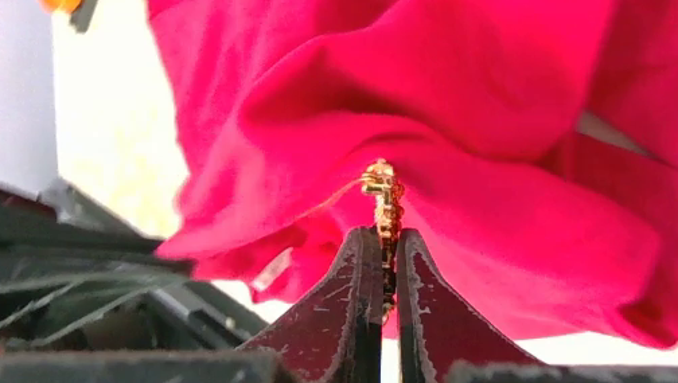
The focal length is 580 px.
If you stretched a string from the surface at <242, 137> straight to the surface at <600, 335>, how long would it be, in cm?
16.8 centimeters.
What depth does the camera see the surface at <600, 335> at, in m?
0.236 meters.
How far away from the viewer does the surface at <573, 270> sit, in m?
0.177 meters.
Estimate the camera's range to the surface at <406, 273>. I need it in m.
0.108 meters.
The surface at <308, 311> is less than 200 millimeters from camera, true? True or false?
True.
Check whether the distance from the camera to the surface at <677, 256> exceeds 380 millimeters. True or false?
False.
